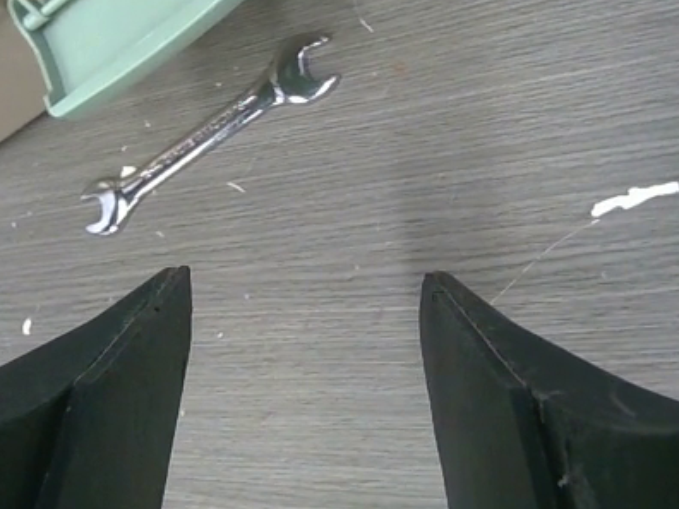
Point (174, 391) appears at a camera distance of 0.134 metres.
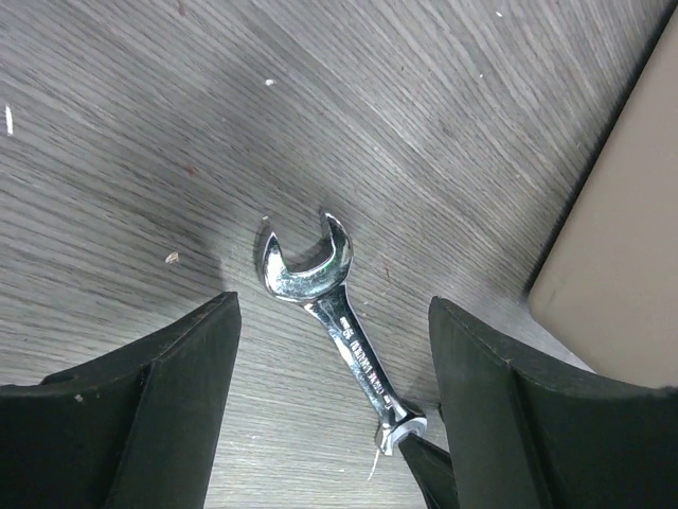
Point (302, 263) appears at a camera distance of 0.165 metres.
